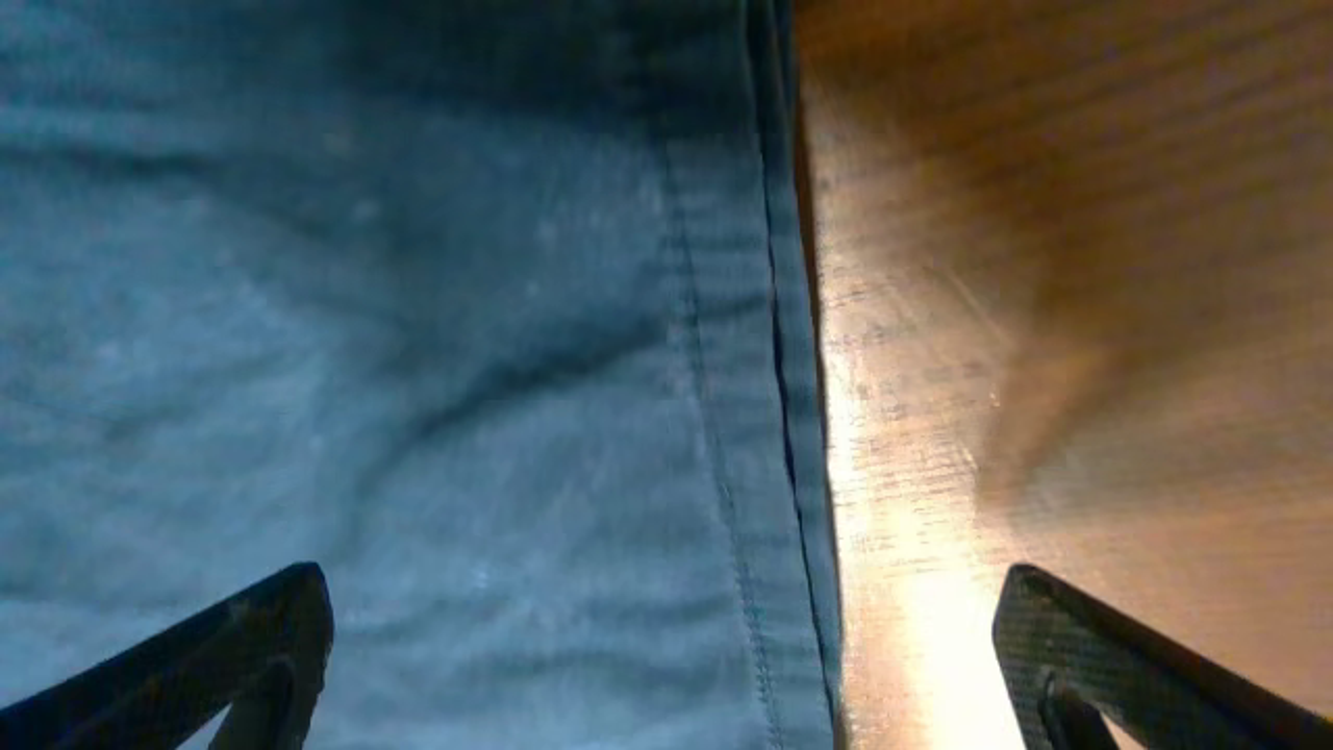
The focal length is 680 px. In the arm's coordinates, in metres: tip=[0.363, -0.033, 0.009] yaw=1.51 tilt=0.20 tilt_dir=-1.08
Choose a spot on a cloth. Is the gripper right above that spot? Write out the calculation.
Cloth: at (409, 334)
Going straight down, the gripper lands at: (683, 512)
Gap right in the picture ≈ -0.043 m
Gap up in the picture ≈ 0.030 m
Picture right, in the arm's axes = (cos(yaw), sin(yaw)) = (cos(1.51), sin(1.51)) = (0.061, 0.998)
Picture up, in the arm's axes = (-sin(yaw), cos(yaw)) = (-0.998, 0.061)
Move = gap right · picture right + gap up · picture up = -0.043 · (0.061, 0.998) + 0.030 · (-0.998, 0.061) = (-0.033, -0.041) m
Target = tip + move = (0.363, -0.033) + (-0.033, -0.041) = (0.330, -0.074) m
Distance to move = √((-0.033)² + (-0.041)²) = 0.053 m
Lined up (within 0.02 m)? 0.053 ≥ 0.02, so no
